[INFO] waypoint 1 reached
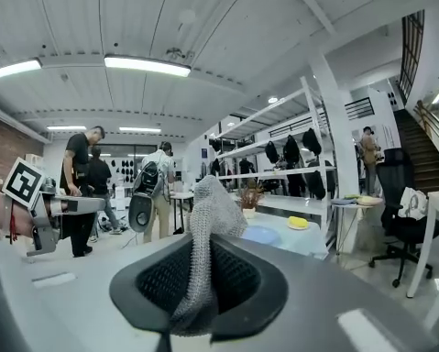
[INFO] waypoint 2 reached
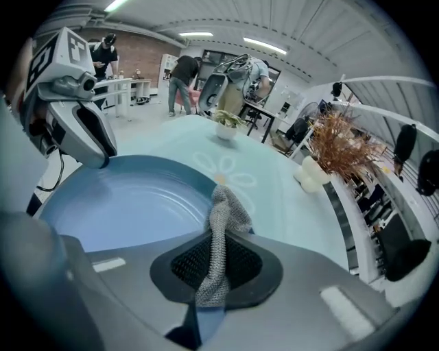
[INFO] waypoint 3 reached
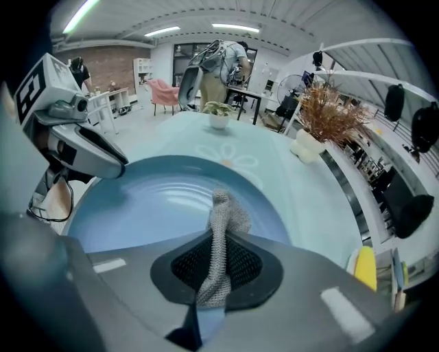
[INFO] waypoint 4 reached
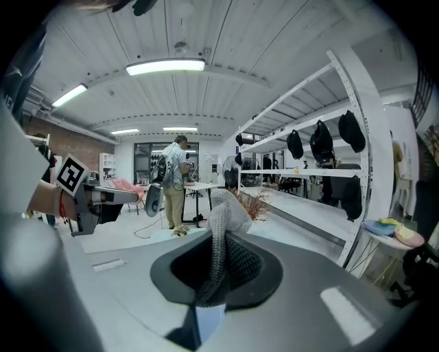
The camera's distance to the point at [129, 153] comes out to 4.2m.
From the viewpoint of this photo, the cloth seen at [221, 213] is 0.1m away.
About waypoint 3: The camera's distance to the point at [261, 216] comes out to 0.1m.
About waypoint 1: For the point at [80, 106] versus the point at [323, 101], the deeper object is the point at [80, 106].
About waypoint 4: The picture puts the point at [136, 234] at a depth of 1.4m.
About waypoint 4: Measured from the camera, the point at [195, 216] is 2.3m away.
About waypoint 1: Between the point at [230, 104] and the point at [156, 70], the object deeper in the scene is the point at [230, 104].
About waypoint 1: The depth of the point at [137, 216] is 1.6m.
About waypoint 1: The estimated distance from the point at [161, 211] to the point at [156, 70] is 2.0m.
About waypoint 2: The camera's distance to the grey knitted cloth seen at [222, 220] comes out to 0.1m.
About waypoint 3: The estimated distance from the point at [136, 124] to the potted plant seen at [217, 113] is 2.6m.
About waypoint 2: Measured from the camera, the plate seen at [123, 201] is 0.1m away.
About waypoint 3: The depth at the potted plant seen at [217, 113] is 0.3m.
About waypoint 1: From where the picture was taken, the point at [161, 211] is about 1.8m away.
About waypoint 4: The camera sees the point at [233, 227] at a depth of 0.1m.
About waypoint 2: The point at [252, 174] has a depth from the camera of 0.2m.
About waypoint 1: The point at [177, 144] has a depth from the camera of 5.4m.
